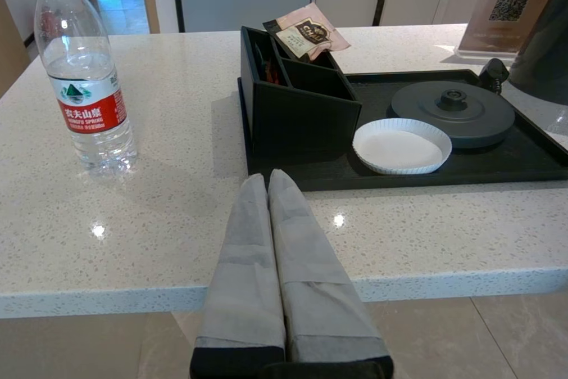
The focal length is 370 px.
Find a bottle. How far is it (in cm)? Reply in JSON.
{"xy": [71, 35], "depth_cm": 27.8}
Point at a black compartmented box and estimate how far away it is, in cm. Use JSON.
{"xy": [306, 113], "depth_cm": 37.6}
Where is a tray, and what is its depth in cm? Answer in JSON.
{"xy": [526, 159], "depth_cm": 41.6}
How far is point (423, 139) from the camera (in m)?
0.426
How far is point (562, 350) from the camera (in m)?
1.142
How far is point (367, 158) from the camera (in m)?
0.405
